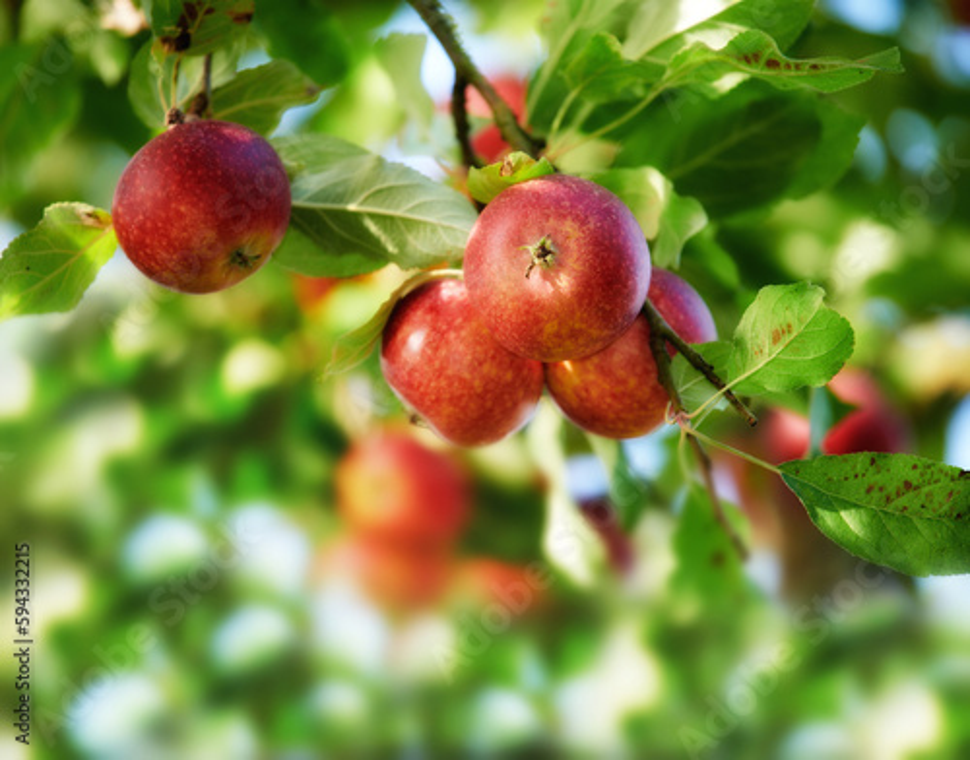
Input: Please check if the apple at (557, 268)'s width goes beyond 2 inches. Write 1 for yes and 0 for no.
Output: 1
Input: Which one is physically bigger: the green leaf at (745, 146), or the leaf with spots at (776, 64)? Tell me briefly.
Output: In real life, the green leaf.
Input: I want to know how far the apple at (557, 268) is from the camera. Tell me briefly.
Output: The apple at (557, 268) sits about 19.9 inches away.
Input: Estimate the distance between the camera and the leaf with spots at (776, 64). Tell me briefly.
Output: Approximately 20.3 inches.
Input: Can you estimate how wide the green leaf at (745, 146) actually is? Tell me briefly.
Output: Best guess: 2.3 inches.
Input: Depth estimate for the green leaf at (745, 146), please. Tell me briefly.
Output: The depth is 25.8 inches.
